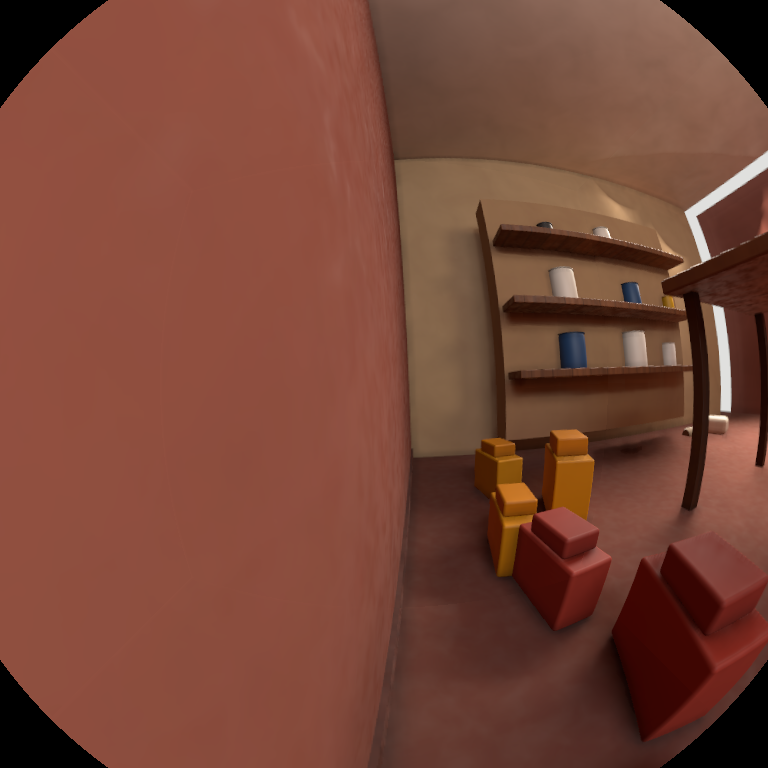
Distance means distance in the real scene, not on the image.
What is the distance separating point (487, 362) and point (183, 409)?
1881 mm

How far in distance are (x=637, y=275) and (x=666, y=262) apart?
308mm

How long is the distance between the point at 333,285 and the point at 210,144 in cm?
11.7

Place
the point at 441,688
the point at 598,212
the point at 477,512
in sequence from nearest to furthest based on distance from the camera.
the point at 441,688, the point at 477,512, the point at 598,212

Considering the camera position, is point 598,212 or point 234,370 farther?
point 598,212

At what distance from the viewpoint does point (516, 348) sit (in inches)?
56.39

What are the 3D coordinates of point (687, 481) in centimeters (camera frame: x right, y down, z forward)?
(102.5, 32.9, 52.3)

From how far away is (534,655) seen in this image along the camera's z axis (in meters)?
0.273

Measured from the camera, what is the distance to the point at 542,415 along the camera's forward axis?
1.410m

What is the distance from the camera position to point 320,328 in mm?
136

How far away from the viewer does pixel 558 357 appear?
140.2cm

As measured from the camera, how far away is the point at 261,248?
3.02 inches

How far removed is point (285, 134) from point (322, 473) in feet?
0.502

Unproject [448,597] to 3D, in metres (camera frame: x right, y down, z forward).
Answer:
(0.140, 0.464, 0.488)

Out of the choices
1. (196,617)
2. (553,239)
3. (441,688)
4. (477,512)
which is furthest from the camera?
(553,239)

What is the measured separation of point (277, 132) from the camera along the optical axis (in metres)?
0.074

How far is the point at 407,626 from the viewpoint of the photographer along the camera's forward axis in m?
0.408

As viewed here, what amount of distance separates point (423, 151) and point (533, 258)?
1308mm

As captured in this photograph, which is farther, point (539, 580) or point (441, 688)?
point (539, 580)

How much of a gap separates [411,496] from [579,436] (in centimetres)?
70.8

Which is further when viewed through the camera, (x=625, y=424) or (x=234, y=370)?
(x=625, y=424)

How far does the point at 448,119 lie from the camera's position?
1375 millimetres

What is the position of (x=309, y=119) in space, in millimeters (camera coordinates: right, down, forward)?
(-40, -141, 102)
